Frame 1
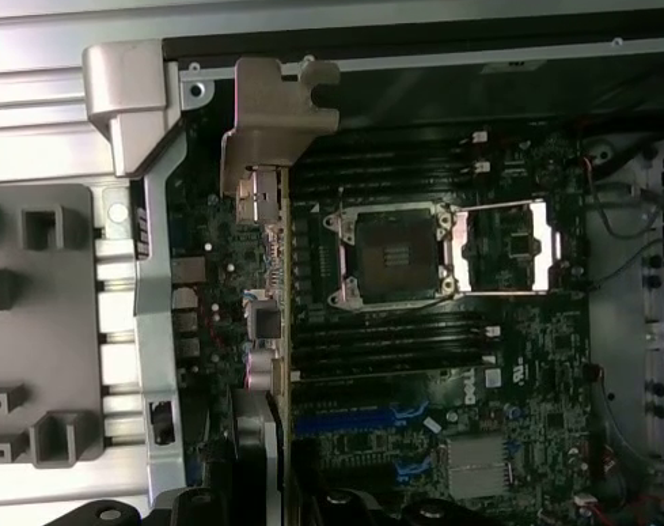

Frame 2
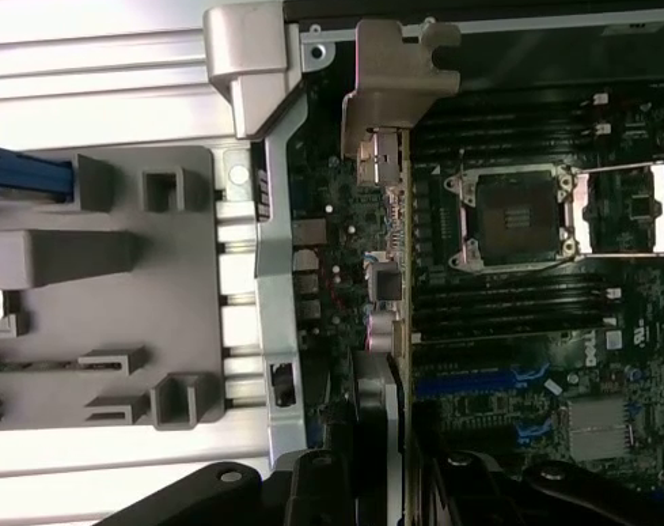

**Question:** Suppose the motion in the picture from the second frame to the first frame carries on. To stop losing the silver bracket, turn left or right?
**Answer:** left

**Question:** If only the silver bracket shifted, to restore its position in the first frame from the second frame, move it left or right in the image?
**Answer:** left

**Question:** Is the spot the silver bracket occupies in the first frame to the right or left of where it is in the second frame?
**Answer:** left

